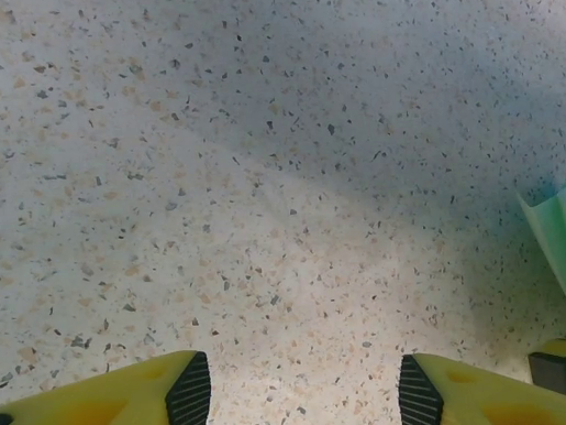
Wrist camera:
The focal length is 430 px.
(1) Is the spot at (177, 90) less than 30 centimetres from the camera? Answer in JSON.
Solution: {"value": true}
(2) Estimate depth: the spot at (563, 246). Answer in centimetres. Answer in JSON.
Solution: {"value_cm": 21.2}
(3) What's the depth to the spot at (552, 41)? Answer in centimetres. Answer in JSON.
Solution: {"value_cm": 24.7}
